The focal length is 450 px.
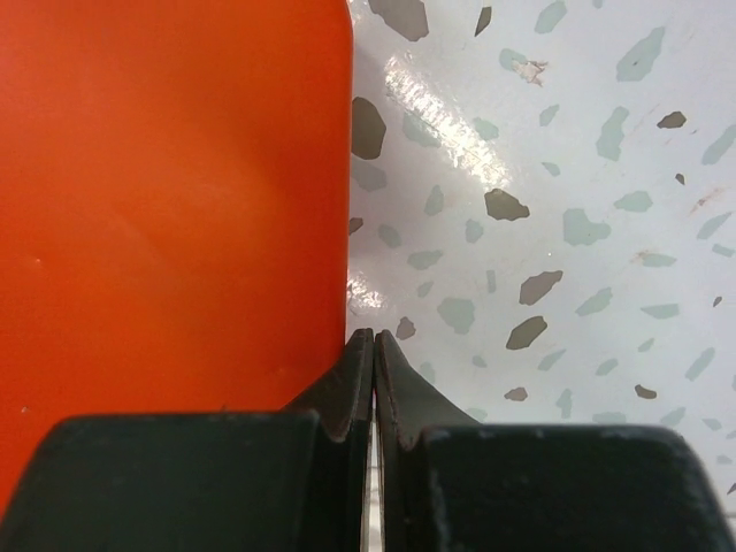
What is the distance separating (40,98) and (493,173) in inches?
6.13

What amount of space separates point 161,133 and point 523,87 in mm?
126

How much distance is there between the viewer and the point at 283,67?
5.80 inches

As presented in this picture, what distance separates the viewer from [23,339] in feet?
0.566

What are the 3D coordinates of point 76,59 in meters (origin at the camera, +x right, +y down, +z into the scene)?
(-0.095, -0.071, 0.142)

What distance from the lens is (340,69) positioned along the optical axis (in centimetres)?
15.0

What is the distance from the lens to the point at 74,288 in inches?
6.60

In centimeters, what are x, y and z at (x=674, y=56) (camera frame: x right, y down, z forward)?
(10.4, -7.9, 15.6)

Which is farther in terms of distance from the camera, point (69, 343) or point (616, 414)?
point (616, 414)

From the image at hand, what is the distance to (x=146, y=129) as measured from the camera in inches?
5.94

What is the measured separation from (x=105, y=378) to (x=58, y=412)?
2.6 cm

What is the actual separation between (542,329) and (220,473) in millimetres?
190

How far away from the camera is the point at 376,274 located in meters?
0.184

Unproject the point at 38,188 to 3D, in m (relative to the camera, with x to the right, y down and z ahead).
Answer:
(-0.117, -0.033, 0.154)

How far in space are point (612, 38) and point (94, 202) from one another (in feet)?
0.617

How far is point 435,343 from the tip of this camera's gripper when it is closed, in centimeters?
5.8

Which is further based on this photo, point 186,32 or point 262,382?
point 262,382

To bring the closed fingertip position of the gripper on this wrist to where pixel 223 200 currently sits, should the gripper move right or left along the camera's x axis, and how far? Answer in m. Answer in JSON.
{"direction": "left", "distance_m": 0.053}

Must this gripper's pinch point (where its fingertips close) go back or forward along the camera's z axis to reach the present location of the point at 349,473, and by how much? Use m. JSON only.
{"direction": "back", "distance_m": 0.098}

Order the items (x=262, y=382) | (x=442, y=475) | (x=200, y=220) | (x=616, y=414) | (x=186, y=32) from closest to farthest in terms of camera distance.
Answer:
(x=442, y=475), (x=186, y=32), (x=200, y=220), (x=262, y=382), (x=616, y=414)

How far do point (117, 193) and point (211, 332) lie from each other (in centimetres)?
6.1

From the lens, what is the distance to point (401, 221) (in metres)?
0.175

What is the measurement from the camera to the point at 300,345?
183 mm

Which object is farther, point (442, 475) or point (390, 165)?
point (390, 165)

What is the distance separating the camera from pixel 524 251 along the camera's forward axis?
0.604 feet

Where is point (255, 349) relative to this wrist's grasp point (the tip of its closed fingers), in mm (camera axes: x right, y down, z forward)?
(-47, 9, 32)

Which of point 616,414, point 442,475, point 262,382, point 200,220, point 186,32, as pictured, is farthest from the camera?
point 616,414
